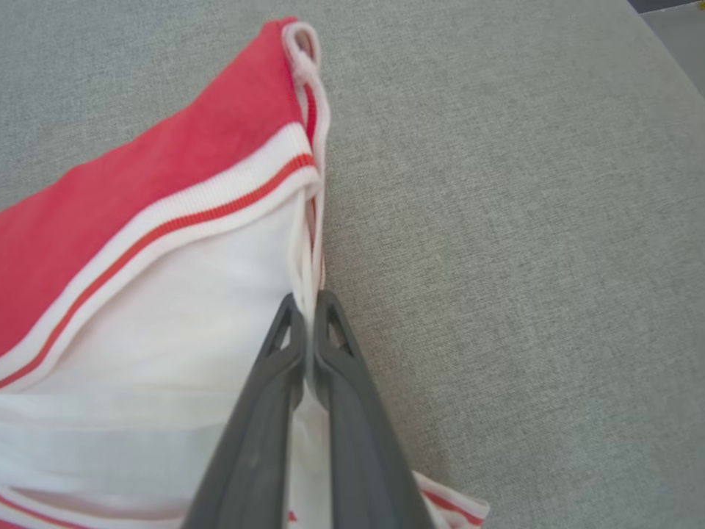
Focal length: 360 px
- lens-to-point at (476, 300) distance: 6in
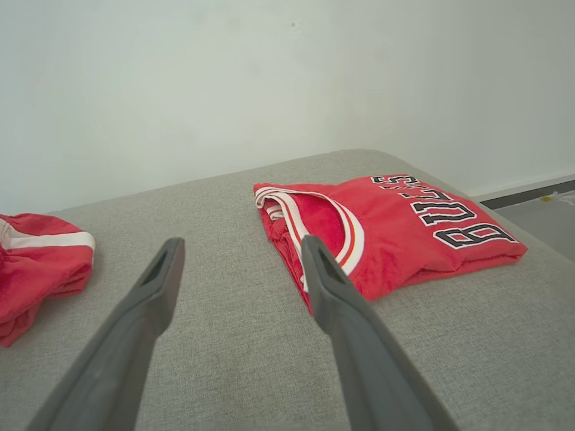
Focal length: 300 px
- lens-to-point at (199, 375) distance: 8in
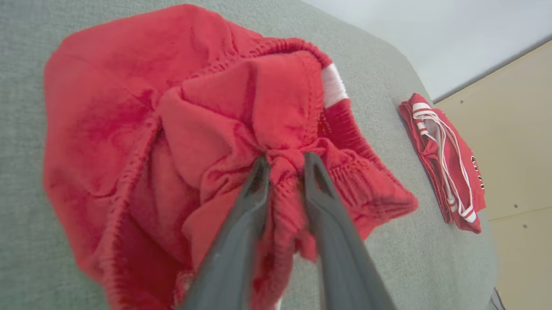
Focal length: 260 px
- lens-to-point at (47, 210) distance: 4in
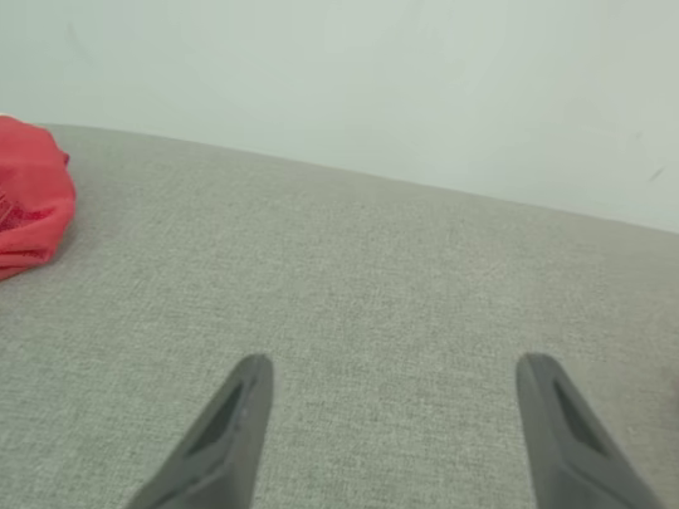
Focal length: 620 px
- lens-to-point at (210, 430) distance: 4in
